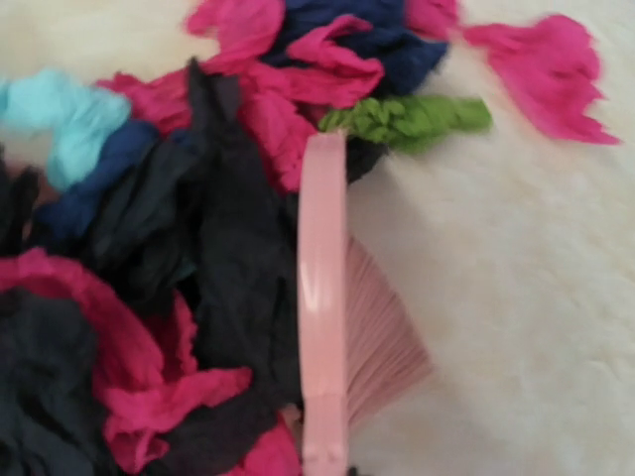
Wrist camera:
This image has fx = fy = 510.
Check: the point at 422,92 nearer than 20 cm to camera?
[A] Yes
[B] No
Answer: B
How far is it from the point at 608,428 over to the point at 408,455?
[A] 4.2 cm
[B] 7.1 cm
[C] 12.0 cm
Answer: C
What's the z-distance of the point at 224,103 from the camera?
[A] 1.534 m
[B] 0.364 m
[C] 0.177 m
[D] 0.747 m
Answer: C
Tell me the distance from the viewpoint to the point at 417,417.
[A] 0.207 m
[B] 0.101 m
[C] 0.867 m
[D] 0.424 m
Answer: A
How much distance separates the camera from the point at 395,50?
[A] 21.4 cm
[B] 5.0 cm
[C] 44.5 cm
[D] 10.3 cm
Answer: A
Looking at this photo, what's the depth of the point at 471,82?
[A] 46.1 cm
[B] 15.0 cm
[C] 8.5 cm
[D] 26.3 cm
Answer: D
